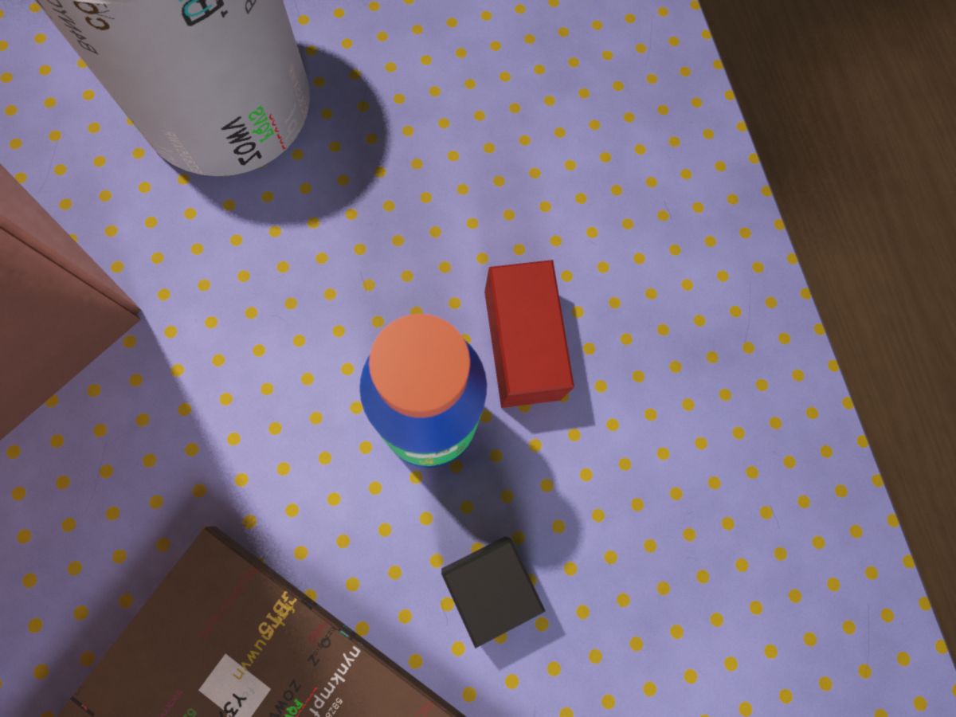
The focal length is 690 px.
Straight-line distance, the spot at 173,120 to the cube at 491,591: 0.245 metres.
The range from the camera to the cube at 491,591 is 0.287 metres.
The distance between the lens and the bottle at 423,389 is 0.205 metres.
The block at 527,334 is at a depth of 0.307 metres.
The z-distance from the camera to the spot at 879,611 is 0.325 metres.
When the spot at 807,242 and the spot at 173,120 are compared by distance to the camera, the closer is the spot at 173,120.
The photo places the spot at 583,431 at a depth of 0.337 metres.
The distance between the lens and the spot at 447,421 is 0.228 metres.
